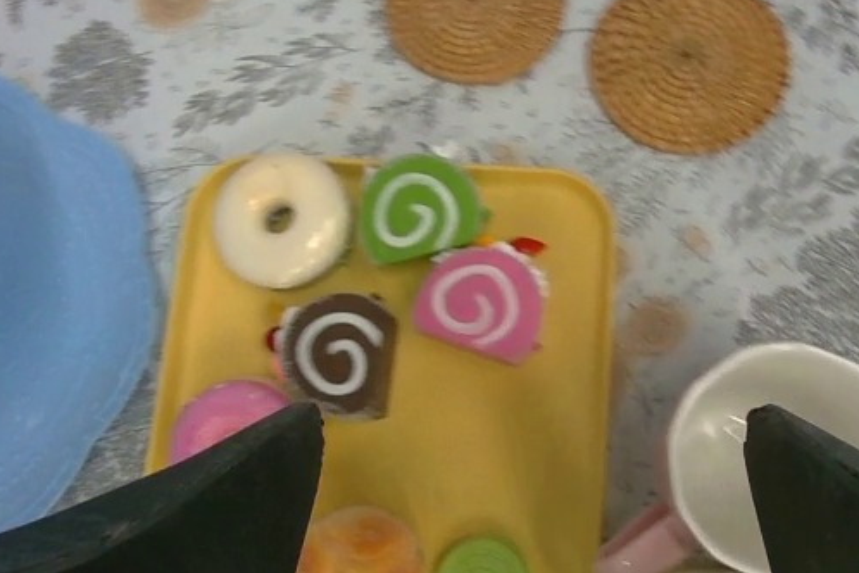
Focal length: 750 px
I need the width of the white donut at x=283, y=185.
6.6 cm
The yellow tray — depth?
36.5 cm
